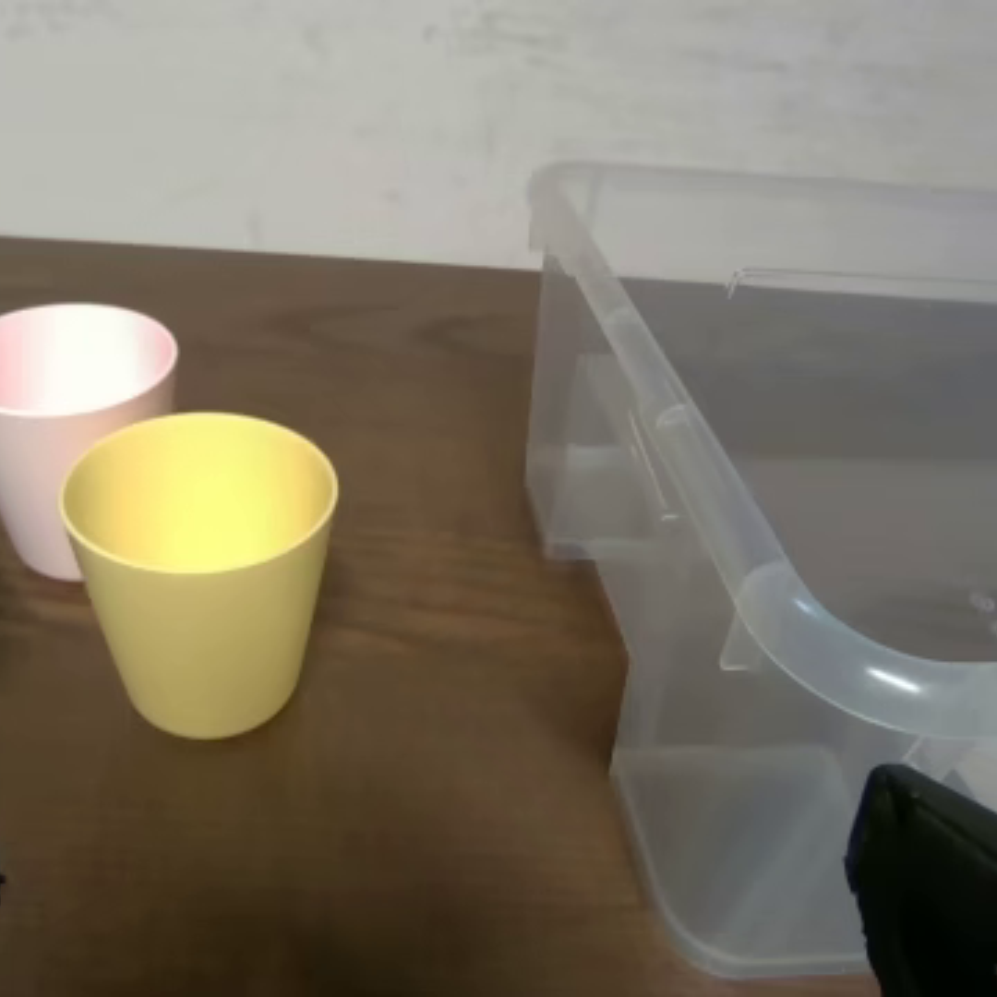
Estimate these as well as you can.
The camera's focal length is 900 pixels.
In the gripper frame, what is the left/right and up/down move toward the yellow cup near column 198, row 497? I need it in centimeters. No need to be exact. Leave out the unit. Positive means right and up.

(-7, -6)

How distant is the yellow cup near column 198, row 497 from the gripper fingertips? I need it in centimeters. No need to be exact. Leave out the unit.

22

